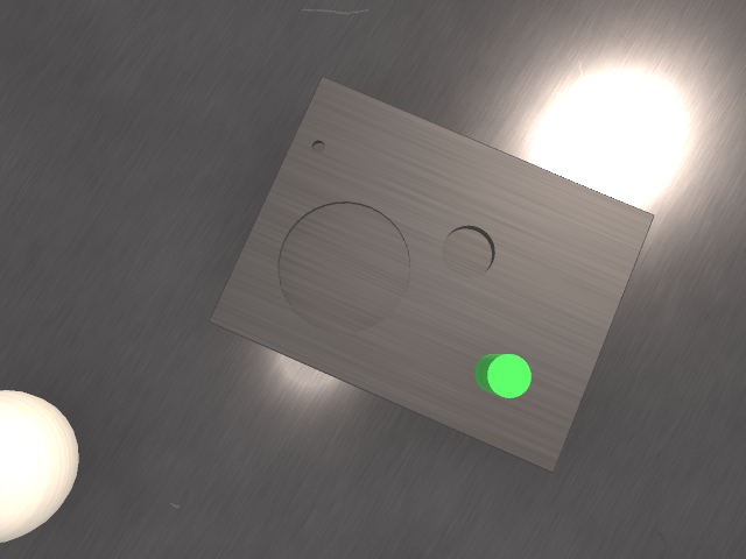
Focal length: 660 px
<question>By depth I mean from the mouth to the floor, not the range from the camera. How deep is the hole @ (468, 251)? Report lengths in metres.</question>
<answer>0.007 m.</answer>
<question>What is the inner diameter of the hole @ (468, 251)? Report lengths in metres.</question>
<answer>0.020 m.</answer>
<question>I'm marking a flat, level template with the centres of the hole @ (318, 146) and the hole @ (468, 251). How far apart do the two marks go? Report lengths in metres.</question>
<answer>0.071 m.</answer>
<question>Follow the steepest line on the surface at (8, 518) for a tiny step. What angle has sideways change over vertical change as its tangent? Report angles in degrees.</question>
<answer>40°.</answer>
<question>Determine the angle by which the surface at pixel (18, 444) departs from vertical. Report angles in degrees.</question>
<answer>41°.</answer>
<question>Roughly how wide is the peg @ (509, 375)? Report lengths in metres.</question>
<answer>0.014 m.</answer>
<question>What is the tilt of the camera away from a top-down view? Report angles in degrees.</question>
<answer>6°.</answer>
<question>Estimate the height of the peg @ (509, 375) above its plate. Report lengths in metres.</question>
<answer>0.028 m.</answer>
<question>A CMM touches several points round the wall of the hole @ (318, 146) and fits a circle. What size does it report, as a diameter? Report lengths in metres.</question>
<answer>0.005 m.</answer>
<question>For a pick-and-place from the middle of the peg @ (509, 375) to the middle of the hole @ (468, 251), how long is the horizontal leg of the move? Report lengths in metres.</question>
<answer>0.047 m.</answer>
